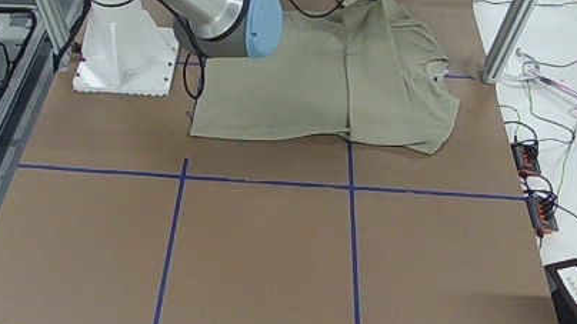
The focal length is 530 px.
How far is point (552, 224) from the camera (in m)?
1.280
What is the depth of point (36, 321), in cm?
104.5
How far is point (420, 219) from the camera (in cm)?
118.8
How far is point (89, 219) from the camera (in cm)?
118.6
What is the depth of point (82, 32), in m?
1.399
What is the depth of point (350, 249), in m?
1.141
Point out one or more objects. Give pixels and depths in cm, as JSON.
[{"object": "orange black electronics board", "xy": [526, 157], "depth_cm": 137.4}]
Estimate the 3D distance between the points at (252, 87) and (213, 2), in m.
0.589
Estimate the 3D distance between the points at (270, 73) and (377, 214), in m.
0.518
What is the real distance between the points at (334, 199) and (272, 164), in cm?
17.4
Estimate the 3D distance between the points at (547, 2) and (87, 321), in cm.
180.7
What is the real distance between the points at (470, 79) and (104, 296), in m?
1.103
